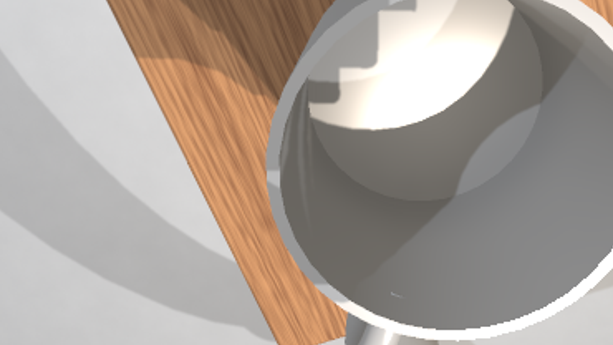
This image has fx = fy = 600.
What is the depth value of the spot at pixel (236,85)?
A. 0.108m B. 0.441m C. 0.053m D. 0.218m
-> D
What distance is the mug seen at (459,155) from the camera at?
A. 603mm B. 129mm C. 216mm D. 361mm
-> C
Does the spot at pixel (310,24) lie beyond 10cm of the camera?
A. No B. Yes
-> B
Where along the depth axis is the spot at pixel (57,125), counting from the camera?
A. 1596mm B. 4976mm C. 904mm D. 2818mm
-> C
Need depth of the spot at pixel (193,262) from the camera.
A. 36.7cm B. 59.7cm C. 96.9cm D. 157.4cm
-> C
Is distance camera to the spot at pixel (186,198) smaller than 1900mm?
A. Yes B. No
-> A
